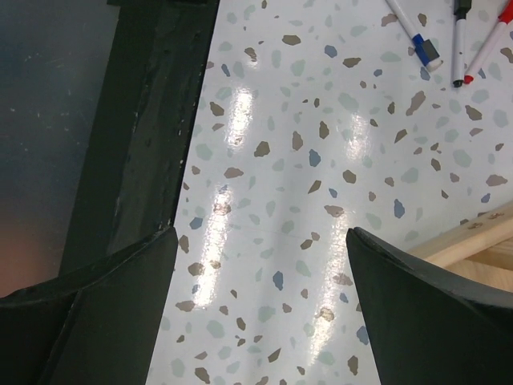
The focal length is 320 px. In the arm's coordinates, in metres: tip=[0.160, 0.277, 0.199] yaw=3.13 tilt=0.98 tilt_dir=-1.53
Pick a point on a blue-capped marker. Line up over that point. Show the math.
Blue-capped marker: pixel (428, 55)
Where the gripper would land: (273, 231)
Gap right in the image ≈ 0.163 m
Gap up in the image ≈ 0.183 m
Image right, in the arm's axes = (cos(yaw), sin(yaw)) = (cos(3.13), sin(3.13)) = (-1.000, 0.012)
Image up, in the arm's axes = (-sin(yaw), cos(yaw)) = (-0.012, -1.000)
Move = gap right × image right + gap up × image up = 0.163 × (-1.000, 0.012) + 0.183 × (-0.012, -1.000) = (-0.165, -0.181) m
New position = tip + move = (0.160, 0.277) + (-0.165, -0.181) = (-0.005, 0.096) m
Distance to move = √((-0.165)² + (-0.181)²) = 0.245 m
Already lined up (within 0.02 m)? 0.245 ≥ 0.02, so no
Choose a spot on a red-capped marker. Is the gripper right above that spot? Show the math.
Red-capped marker: pixel (486, 51)
Where the gripper would land: (273, 231)
Gap right in the image ≈ 0.227 m
Gap up in the image ≈ 0.191 m
Image right, in the arm's axes = (cos(yaw), sin(yaw)) = (cos(3.13), sin(3.13)) = (-1.000, 0.012)
Image up, in the arm's axes = (-sin(yaw), cos(yaw)) = (-0.012, -1.000)
Move = gap right × image right + gap up × image up = 0.227 × (-1.000, 0.012) + 0.191 × (-0.012, -1.000) = (-0.229, -0.188) m
New position = tip + move = (0.160, 0.277) + (-0.229, -0.188) = (-0.069, 0.089) m
Distance to move = √((-0.229)² + (-0.188)²) = 0.296 m
Lined up (within 0.02 m)? 0.296 ≥ 0.02, so no
